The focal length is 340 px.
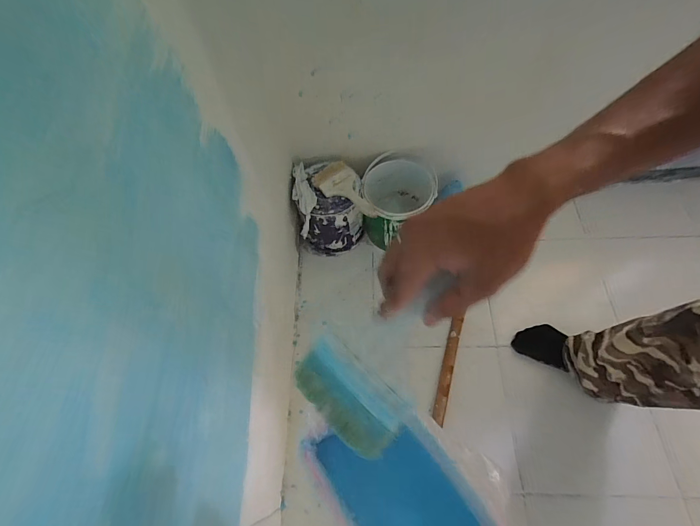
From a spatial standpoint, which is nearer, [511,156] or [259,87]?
[259,87]

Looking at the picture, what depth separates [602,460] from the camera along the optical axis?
718mm

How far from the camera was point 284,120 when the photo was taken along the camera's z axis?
81.1 cm

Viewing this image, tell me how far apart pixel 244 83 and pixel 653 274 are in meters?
1.398

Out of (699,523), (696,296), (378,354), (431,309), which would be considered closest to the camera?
(431,309)

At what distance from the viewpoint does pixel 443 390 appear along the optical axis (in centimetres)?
76.3

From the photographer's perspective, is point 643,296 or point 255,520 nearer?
point 255,520

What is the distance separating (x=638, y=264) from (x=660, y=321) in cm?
82.4

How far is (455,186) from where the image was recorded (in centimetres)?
97.7

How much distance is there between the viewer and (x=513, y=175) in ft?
0.790

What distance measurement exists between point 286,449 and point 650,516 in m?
0.741

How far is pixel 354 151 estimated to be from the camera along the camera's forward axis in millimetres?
887

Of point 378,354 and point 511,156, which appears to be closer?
point 378,354

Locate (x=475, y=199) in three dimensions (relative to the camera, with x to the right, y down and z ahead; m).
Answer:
(0.087, -0.044, 0.238)

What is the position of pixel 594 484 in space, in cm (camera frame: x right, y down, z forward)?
(49.7, 45.0, 69.6)

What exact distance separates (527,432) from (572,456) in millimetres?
93

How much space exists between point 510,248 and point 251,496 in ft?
2.435

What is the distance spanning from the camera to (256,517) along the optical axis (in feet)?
2.234

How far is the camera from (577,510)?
2.213ft

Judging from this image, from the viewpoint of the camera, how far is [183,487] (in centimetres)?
82.0

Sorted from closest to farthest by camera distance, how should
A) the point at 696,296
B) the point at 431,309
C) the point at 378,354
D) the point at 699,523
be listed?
the point at 431,309, the point at 378,354, the point at 699,523, the point at 696,296

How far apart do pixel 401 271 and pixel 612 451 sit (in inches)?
32.03

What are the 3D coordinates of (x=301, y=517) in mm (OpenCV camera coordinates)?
(-101, 526, 708)
